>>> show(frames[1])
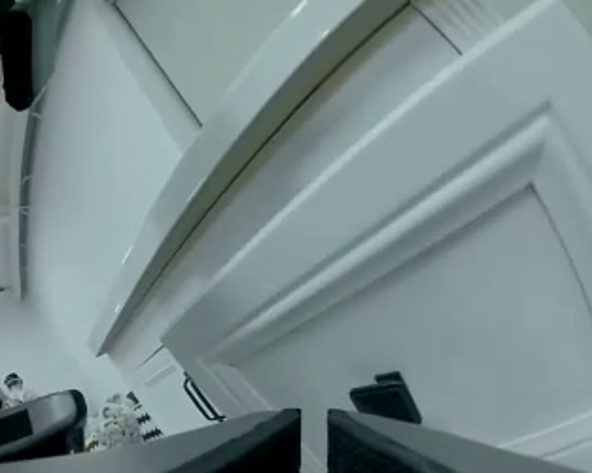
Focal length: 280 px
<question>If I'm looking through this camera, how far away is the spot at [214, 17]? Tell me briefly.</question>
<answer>Somewhere near 1005 mm.</answer>
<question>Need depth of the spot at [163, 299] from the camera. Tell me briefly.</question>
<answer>Depth: 443 mm.</answer>
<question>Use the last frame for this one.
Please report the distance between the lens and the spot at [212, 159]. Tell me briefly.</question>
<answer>Depth: 277 mm.</answer>
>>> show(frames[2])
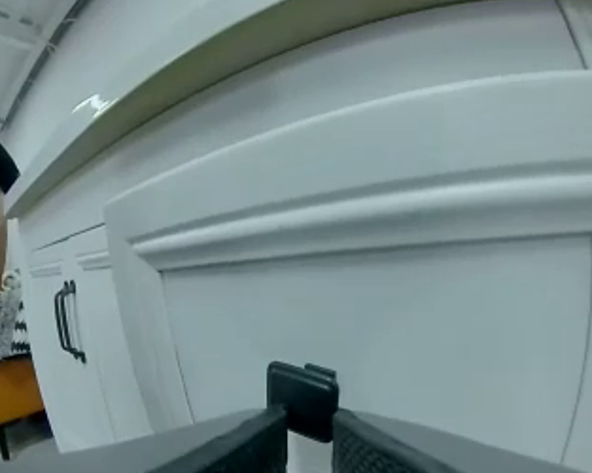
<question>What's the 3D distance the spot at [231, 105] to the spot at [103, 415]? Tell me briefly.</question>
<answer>~456 mm</answer>
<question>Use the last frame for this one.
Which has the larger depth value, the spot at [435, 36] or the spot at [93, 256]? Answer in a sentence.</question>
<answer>The spot at [93, 256] lies farther out.</answer>
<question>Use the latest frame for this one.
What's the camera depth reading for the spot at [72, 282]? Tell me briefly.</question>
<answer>351 mm, roughly.</answer>
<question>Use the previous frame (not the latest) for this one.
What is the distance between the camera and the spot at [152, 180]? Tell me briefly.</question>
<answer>About 1112 mm from the camera.</answer>
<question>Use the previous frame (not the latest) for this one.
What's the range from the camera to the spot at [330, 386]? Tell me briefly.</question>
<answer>326 mm.</answer>
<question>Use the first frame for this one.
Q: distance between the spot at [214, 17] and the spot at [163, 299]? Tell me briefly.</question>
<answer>Looks like 1133 mm.</answer>
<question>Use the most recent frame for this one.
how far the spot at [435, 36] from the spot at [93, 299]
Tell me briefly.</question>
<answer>About 430 mm apart.</answer>
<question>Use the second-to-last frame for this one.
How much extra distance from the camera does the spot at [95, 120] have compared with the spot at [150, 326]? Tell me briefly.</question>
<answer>756 mm.</answer>
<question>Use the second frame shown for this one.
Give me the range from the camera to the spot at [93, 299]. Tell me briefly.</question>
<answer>About 321 mm.</answer>
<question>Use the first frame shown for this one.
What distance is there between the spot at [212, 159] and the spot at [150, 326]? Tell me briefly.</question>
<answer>Roughly 376 mm in a straight line.</answer>
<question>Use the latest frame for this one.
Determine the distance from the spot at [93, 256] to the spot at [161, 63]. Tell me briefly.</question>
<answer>Approximately 236 mm.</answer>
